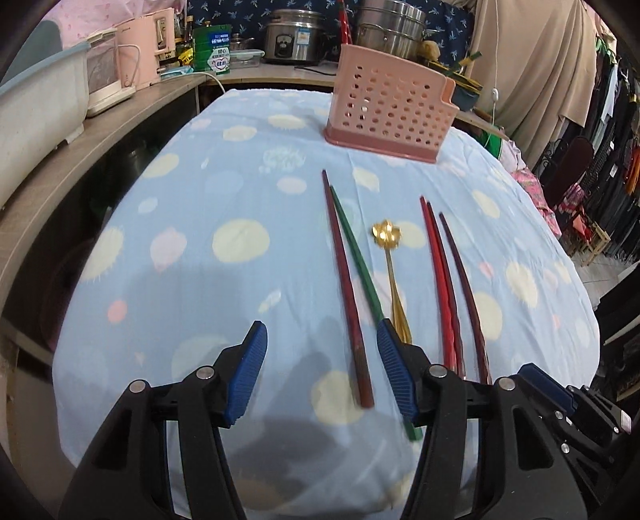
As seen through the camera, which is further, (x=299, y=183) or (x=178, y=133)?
(x=178, y=133)

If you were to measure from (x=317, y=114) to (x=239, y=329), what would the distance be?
393 millimetres

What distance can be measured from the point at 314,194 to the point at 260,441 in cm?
21.6

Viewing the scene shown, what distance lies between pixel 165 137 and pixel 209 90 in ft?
0.654

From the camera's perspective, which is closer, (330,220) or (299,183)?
(330,220)

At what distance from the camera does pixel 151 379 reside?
114mm

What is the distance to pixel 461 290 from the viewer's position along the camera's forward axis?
19.3 centimetres

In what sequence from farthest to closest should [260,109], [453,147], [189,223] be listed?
[453,147] > [260,109] > [189,223]

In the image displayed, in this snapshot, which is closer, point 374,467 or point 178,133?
point 374,467

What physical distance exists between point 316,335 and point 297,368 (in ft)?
0.082

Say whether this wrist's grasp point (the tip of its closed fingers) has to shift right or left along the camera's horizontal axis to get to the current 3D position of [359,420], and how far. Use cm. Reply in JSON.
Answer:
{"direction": "right", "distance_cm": 2.3}

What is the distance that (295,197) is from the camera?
23.3 centimetres

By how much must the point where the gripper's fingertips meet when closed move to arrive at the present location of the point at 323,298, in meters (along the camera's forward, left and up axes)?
(0.041, -0.002, 0.008)

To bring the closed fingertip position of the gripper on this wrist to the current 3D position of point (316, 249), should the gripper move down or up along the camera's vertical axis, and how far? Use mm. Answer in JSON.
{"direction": "up", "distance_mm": 42}

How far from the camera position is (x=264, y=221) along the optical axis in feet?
0.680

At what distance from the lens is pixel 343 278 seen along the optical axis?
0.181 metres

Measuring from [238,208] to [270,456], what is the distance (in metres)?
0.197

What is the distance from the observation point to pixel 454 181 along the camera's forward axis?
1.026ft

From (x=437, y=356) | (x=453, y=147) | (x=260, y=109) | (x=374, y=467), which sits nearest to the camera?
(x=374, y=467)

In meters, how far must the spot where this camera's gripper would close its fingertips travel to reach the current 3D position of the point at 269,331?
0.040

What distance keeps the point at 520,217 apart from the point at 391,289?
1.029 ft

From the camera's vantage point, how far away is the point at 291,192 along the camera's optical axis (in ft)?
0.777

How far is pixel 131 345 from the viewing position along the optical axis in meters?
0.123

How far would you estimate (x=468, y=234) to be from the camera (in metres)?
0.244

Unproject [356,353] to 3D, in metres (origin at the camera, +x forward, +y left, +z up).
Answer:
(0.147, -0.023, -0.060)

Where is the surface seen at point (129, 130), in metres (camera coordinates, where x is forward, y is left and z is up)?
(0.258, 0.302, 0.203)

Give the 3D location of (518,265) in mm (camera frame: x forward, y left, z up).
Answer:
(229, -241, -8)
